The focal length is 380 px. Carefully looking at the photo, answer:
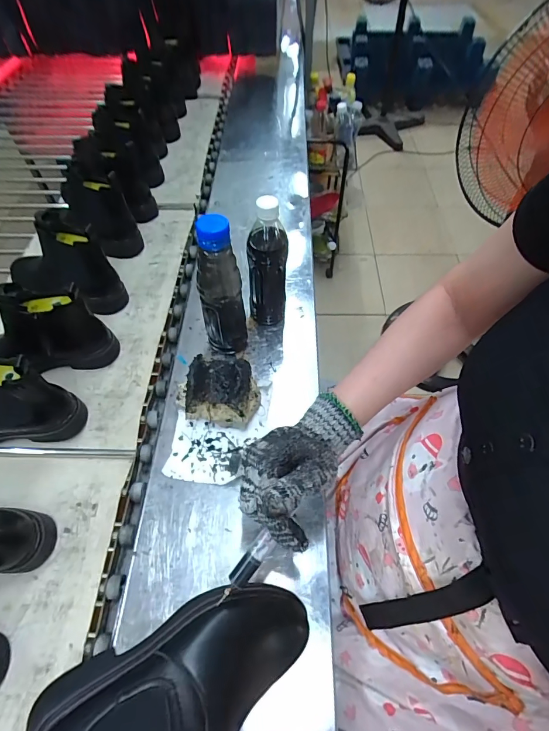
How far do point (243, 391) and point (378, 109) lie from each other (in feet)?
8.227

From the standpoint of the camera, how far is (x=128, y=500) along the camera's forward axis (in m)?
0.509

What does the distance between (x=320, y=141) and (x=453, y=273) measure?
1.098m

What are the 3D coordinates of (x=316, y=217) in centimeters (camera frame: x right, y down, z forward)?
(16.4, -58.2, 148.3)

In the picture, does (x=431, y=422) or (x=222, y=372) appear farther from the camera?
(x=222, y=372)

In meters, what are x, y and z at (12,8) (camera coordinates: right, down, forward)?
(-0.841, -1.147, 1.213)

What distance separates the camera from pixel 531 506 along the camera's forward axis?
0.702ft

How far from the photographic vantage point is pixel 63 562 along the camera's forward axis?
0.466 m

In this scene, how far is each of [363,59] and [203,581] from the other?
2789 millimetres

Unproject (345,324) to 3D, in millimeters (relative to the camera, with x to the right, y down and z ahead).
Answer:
(301, -172, 1600)

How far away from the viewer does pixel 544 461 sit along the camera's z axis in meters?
0.206

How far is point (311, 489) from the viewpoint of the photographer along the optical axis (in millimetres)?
327

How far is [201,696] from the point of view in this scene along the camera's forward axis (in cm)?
29.0

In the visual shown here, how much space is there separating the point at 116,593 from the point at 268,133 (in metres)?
1.117

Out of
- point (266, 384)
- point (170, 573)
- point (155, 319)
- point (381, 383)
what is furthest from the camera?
point (155, 319)

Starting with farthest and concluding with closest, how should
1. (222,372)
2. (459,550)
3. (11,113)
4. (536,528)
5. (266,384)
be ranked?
(11,113) → (266,384) → (222,372) → (459,550) → (536,528)

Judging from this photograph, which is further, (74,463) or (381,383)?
(74,463)

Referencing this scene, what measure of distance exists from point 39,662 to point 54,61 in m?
1.849

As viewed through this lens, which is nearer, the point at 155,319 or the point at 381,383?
the point at 381,383

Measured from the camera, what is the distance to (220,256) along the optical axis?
1.528 feet

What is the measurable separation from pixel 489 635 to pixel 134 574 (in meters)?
0.356

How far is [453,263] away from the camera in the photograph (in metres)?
1.732

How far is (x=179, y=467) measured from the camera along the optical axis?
19.64 inches
